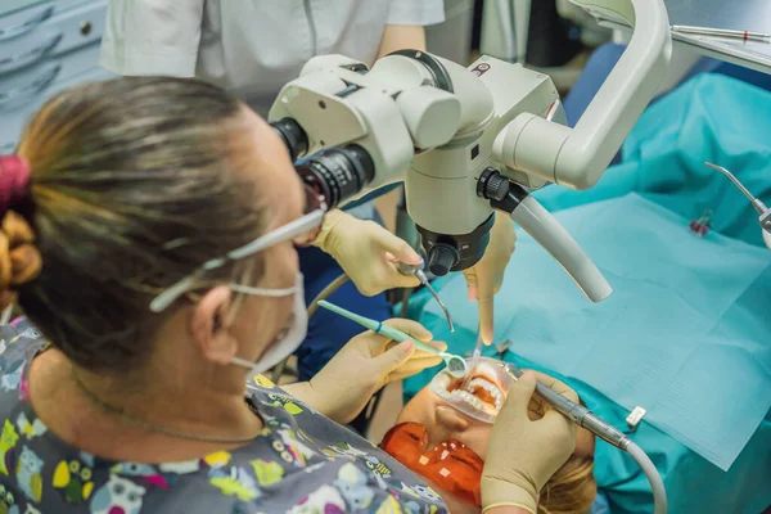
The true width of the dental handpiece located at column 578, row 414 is 0.017 m.
